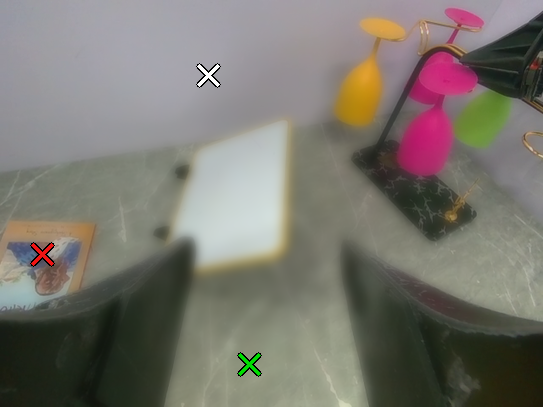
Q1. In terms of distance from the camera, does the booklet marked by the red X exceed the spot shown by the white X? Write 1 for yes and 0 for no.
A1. 0

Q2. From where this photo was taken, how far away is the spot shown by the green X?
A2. Around 45.5 centimetres

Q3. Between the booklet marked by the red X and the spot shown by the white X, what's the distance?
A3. Around 41.8 centimetres

